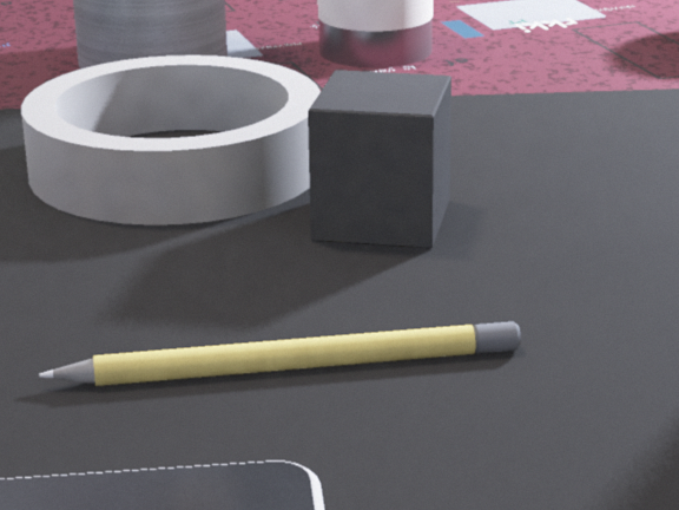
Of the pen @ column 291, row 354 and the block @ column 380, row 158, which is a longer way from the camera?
the block
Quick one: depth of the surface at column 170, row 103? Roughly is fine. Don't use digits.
fifty-five centimetres
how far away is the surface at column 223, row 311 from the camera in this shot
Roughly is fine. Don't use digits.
forty-two centimetres
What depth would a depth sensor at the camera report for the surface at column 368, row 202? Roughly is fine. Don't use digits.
forty-six centimetres
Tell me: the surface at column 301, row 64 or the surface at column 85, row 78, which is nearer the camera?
the surface at column 85, row 78
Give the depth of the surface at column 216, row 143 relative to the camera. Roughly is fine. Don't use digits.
forty-seven centimetres
